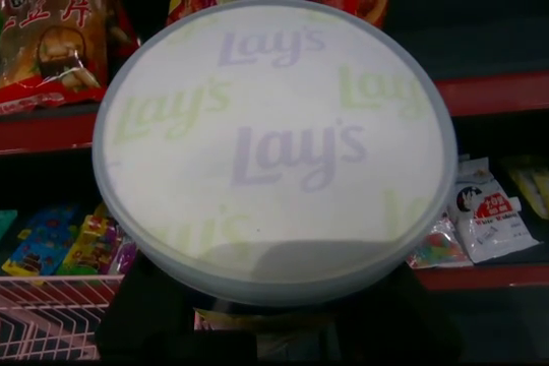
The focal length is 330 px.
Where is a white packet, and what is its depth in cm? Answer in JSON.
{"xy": [491, 228], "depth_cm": 66.2}
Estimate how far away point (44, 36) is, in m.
0.418
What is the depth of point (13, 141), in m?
0.424
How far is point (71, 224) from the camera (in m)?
0.817
